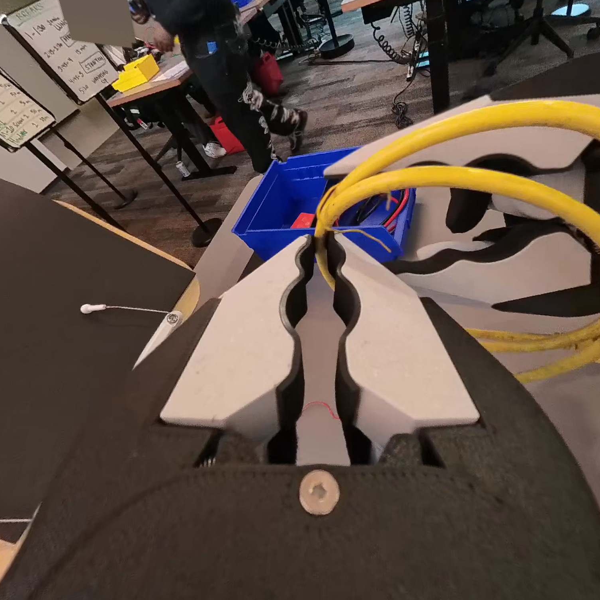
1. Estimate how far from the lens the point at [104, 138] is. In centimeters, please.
Roughly 457.9 cm.
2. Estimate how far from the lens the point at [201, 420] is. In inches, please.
Roughly 2.7 in.
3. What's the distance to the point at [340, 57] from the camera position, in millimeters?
Roughly 3031 mm.
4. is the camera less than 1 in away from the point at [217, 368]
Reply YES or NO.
NO.
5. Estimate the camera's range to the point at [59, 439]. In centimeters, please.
Roughly 33.6 cm.
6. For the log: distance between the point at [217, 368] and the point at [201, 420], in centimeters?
Roughly 1.2 cm.
